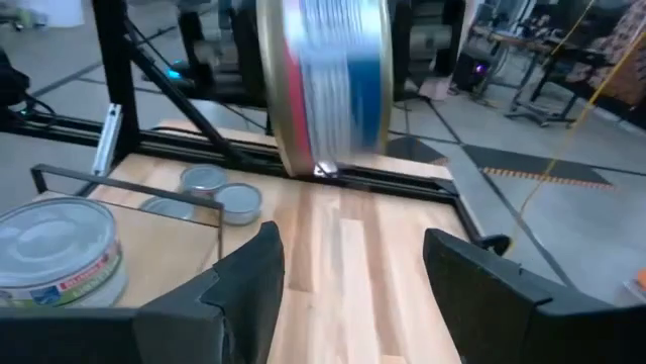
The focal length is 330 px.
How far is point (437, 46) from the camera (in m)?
0.23
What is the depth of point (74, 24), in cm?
360.2
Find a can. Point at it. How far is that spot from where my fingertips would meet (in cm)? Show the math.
Where the fingertips would meet: pixel (359, 239), depth ≈ 10.9 cm
Can: pixel (203, 177), depth ≈ 60.9 cm
Forward = object depth - fingertip depth = 60.9 - 10.9 = 50.0 cm
Right of the fingertips ≈ -24.3 cm
Down from the fingertips ≈ -3.1 cm
Straight-line distance = sqrt(forward^2 + right^2 + down^2) = sqrt(50.0^2 + (-24.3)^2 + (-3.1)^2) = 55.7 cm
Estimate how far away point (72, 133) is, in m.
0.67
